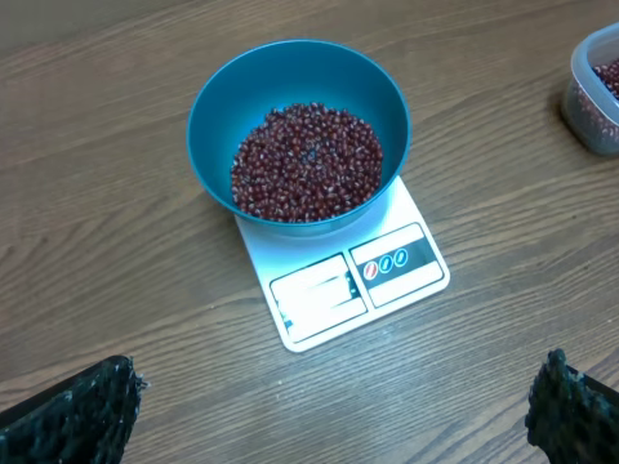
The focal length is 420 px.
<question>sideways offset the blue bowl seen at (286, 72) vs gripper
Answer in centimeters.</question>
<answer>left 4.9</answer>
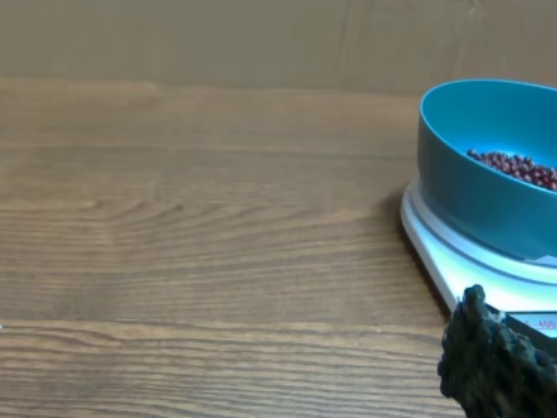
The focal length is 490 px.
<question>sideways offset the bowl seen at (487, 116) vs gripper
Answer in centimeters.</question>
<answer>right 21.5</answer>
